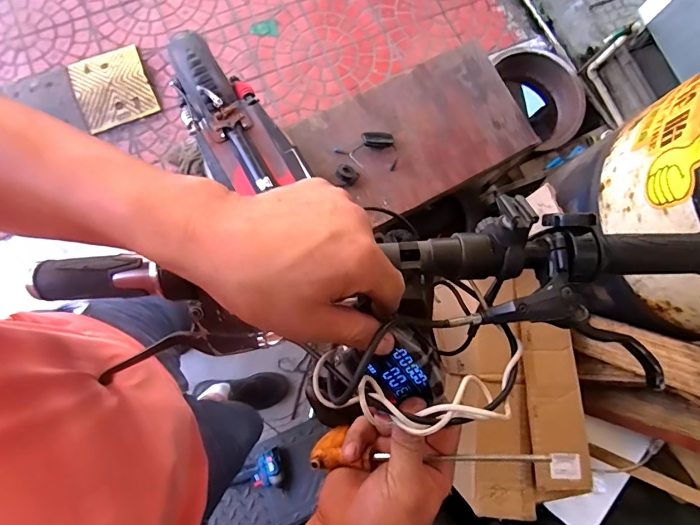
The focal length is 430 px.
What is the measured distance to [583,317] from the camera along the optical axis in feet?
1.041

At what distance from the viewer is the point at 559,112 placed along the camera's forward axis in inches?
62.60

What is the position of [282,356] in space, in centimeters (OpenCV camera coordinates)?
(-21.6, 30.4, 136.8)

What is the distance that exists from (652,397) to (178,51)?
4.670ft

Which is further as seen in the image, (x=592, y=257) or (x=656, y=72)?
(x=656, y=72)

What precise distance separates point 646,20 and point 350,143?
1.008 metres

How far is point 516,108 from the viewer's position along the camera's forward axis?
116.2 cm

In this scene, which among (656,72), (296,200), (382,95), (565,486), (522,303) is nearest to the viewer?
(296,200)

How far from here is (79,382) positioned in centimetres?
33.5

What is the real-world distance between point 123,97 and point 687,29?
5.801 feet

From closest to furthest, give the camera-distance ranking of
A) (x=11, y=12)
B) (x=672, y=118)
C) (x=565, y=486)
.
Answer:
(x=672, y=118)
(x=565, y=486)
(x=11, y=12)

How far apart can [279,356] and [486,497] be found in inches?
28.55

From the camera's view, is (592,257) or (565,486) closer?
(592,257)

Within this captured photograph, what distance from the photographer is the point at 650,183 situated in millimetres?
794

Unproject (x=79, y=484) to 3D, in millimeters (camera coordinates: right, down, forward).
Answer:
(-178, 146, 280)

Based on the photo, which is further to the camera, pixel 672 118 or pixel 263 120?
pixel 263 120

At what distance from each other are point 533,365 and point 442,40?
123.8cm

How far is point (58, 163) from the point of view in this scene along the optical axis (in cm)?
23.9

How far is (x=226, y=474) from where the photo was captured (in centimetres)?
68.0

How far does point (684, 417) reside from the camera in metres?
0.970

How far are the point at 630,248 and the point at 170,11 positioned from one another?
1805 mm

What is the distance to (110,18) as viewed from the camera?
5.253 feet

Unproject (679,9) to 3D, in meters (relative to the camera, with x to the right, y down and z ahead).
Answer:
(0.922, -0.710, 1.208)
